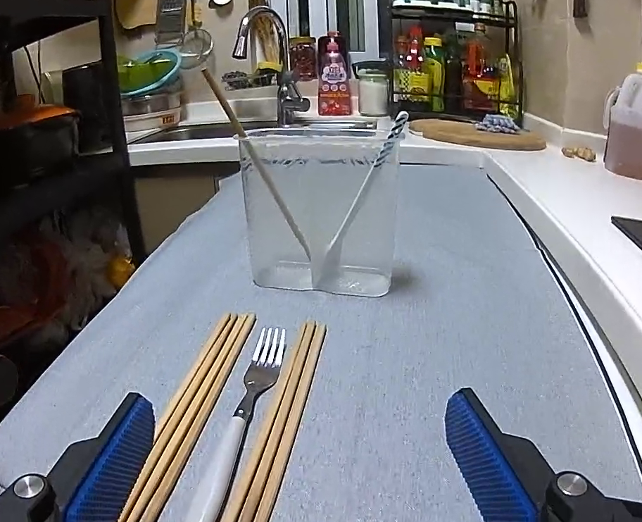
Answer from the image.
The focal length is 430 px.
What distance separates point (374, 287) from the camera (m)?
0.426 m
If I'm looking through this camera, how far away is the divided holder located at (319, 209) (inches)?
15.9 in
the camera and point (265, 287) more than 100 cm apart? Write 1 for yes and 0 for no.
0
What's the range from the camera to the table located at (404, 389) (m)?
0.303 m
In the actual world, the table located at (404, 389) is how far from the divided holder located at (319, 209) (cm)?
18.4 cm
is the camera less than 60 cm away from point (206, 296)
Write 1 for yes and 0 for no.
1
